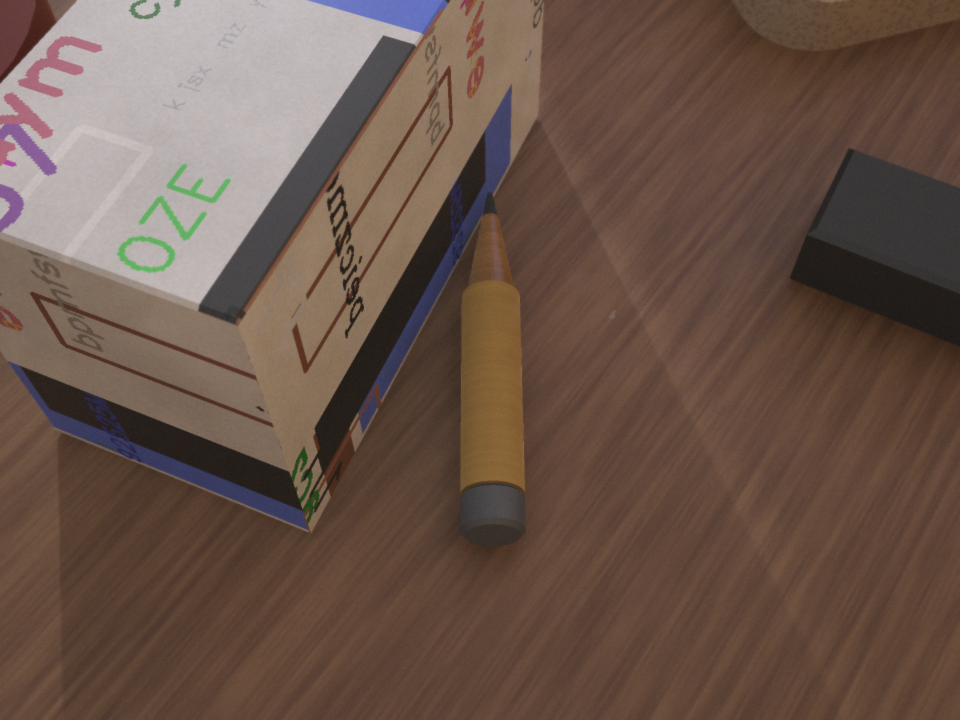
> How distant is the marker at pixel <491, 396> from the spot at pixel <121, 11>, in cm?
10.1 centimetres.
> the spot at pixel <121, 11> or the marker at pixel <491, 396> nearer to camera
The spot at pixel <121, 11>.
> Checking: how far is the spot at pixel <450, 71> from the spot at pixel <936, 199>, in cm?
11.5 centimetres.
